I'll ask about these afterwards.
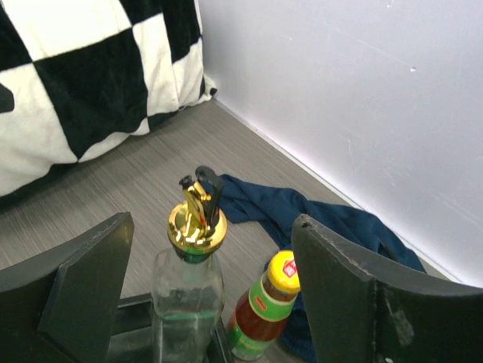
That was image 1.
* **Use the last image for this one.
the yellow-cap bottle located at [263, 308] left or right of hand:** right
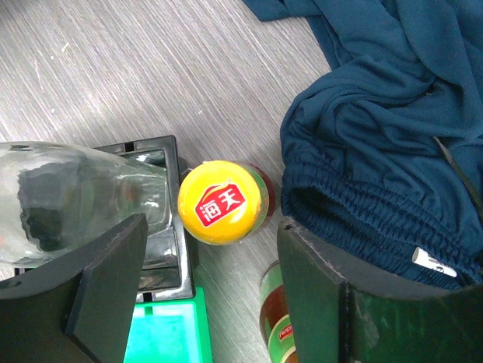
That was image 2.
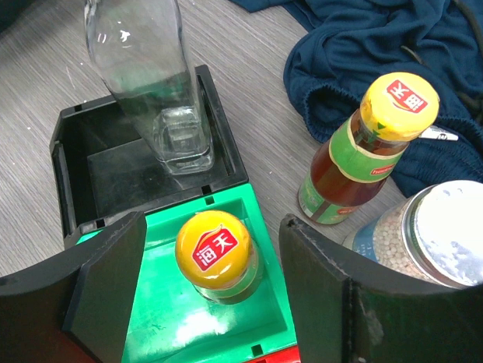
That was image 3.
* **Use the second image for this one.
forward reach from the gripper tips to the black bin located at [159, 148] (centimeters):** 9.6
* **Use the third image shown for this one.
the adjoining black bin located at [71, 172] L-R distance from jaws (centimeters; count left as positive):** +13.9
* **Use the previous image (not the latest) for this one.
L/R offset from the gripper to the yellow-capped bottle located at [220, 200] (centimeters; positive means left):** -0.5
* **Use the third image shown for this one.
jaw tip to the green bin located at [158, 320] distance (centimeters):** 20.2
